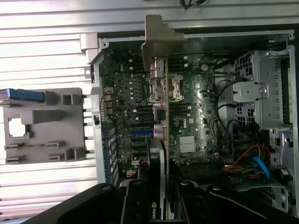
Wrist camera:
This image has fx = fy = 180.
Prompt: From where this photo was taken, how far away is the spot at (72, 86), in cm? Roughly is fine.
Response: Looks like 52 cm.

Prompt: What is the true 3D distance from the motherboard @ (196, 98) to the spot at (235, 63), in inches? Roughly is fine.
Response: Close to 6 in.

